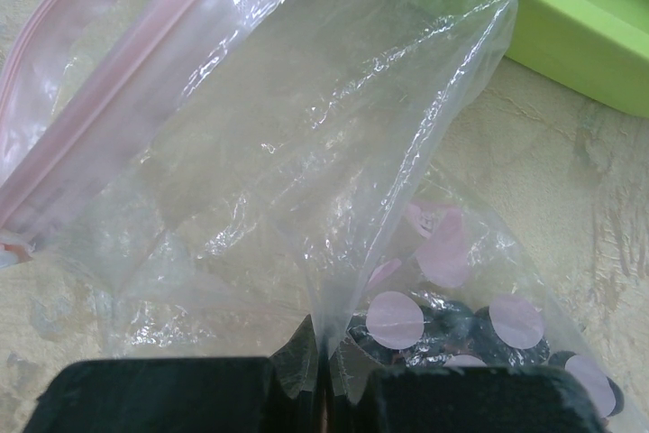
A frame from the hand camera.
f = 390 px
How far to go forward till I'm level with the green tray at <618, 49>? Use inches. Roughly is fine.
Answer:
approx. 2 in
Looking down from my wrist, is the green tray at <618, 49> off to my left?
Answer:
no
